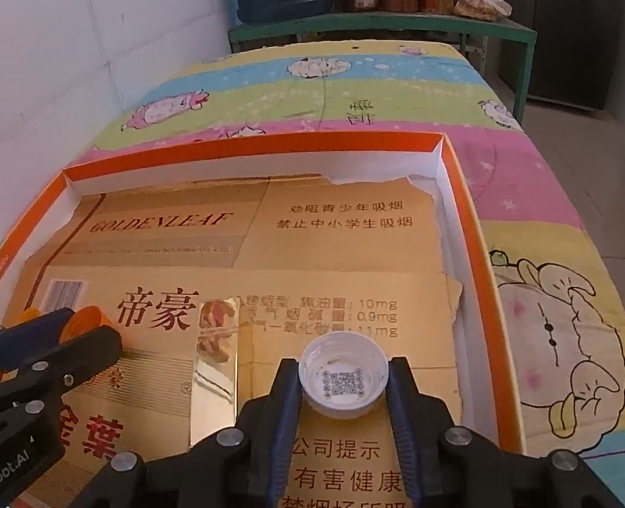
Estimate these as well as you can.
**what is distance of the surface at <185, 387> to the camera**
About 13.4 cm from the camera.

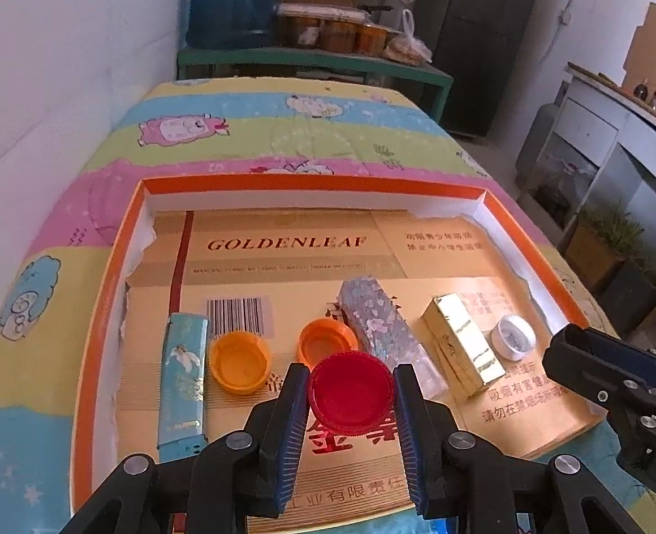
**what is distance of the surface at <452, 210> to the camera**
About 30.5 cm from the camera.

